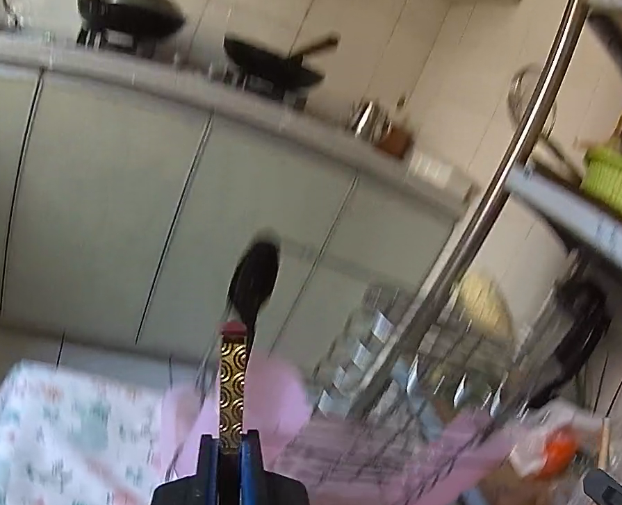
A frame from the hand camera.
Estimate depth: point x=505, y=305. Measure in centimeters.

Its depth is about 67.7 cm.

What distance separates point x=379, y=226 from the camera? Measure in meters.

It's 1.176 m away.

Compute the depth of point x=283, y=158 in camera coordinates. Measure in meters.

It's about 1.009 m away.

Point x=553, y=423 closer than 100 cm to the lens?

Yes.

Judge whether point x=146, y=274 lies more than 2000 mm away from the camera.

No.

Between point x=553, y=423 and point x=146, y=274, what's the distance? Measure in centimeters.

About 94.3 cm.

